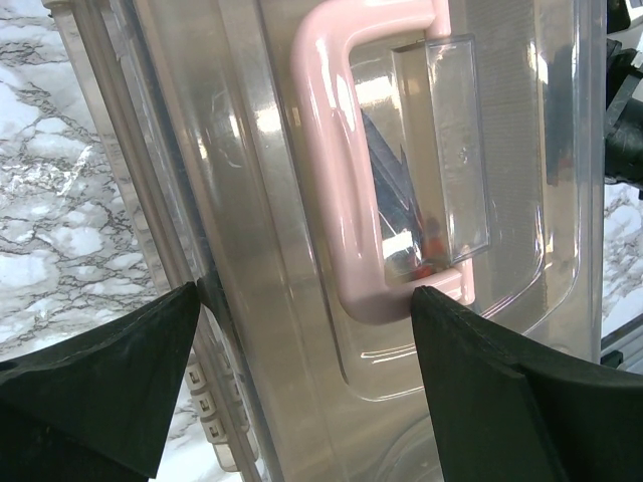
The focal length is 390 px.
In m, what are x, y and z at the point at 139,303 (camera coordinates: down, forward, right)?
(0.046, 0.310, -0.147)

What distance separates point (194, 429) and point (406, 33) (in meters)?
0.354

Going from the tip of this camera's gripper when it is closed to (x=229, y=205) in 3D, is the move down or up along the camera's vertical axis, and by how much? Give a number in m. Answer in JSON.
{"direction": "up", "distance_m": 0.032}

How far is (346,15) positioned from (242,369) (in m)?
0.122

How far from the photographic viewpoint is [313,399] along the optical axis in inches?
5.99

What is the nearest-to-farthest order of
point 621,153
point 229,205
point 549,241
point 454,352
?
point 454,352 < point 229,205 < point 549,241 < point 621,153

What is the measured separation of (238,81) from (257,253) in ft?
0.178

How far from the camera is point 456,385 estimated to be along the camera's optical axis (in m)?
0.102

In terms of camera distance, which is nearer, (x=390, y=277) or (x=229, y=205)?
(x=229, y=205)

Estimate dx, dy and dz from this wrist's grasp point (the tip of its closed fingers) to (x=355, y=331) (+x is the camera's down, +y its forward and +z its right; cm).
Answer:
(1.5, 0.4, 1.8)

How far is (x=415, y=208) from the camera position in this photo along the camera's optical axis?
0.513ft

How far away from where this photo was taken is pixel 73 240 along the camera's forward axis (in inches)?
11.10

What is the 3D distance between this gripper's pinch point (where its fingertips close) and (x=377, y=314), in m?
0.027

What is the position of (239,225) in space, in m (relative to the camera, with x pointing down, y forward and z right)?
(-0.007, 0.128, -0.027)

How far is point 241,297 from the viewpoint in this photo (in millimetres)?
133

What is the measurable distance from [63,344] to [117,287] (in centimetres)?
23.4

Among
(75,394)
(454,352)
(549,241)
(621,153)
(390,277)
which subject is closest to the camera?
(75,394)

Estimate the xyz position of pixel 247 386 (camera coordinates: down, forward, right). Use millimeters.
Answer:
(51, 144, -28)

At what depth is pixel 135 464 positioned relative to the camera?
0.319 feet

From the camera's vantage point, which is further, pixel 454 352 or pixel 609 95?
pixel 609 95

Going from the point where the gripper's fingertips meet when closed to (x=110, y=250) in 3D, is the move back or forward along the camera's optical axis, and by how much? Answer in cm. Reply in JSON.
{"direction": "forward", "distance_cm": 14.4}

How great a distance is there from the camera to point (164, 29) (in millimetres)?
110

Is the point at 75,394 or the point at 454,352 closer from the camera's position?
the point at 75,394

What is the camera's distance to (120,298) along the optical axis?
0.303 metres

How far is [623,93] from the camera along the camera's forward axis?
260 mm

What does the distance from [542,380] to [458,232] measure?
101mm

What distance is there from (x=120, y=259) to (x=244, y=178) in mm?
218
